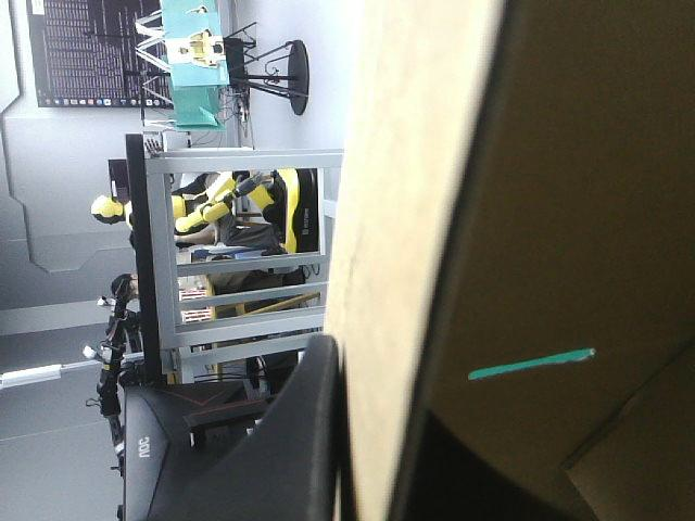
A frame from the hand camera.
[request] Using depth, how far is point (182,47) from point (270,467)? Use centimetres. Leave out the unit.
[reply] 358.5
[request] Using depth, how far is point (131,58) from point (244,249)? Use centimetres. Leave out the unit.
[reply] 204.0
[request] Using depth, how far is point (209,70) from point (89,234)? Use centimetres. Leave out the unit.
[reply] 192.0
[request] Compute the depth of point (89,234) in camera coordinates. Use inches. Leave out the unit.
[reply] 174.1
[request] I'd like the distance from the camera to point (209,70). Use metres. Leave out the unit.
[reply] 3.379
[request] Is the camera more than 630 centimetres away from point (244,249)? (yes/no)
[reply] No.
